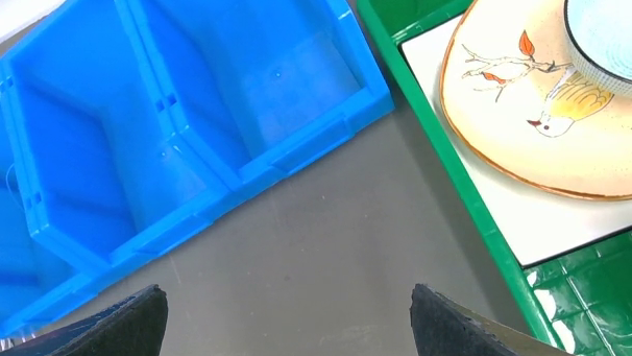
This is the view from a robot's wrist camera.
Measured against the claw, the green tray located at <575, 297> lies right.
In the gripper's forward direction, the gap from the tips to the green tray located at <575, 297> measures 7.5cm.
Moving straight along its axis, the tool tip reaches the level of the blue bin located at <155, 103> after 20.6cm.
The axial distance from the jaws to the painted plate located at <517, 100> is 19.7cm.
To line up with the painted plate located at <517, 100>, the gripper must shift right.
